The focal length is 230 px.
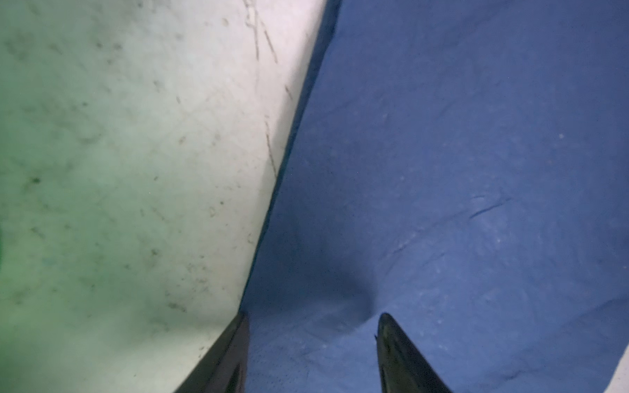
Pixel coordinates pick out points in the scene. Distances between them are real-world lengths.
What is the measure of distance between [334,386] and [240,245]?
80mm

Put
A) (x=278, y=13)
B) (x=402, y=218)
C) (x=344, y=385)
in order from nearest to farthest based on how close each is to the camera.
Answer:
(x=278, y=13) < (x=402, y=218) < (x=344, y=385)

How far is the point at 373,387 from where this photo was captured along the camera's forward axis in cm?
11.4

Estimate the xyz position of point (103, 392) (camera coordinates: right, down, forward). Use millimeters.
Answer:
(-89, 78, 101)

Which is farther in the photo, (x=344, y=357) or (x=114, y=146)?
(x=344, y=357)

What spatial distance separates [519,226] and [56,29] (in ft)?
0.539

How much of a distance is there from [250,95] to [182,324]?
88mm

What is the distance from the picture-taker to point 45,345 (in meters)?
0.091

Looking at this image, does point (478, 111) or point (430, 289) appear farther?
point (430, 289)

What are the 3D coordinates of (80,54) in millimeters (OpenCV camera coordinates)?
(-66, -37, 66)

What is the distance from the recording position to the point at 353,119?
0.256ft

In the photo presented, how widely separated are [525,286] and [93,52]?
0.176 m

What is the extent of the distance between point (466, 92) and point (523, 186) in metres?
0.043

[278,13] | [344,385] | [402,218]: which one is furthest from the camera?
[344,385]

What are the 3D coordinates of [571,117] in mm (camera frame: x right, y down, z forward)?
(92, -26, 83)

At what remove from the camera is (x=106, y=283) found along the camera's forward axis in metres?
0.087

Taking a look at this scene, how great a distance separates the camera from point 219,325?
9.8 centimetres

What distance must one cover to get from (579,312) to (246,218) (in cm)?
15.7

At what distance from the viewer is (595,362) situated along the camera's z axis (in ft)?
0.397

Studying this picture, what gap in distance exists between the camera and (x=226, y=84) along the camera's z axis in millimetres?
72

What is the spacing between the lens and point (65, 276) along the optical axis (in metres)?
0.084

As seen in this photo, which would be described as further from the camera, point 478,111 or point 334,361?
point 334,361

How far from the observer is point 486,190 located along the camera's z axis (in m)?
0.088
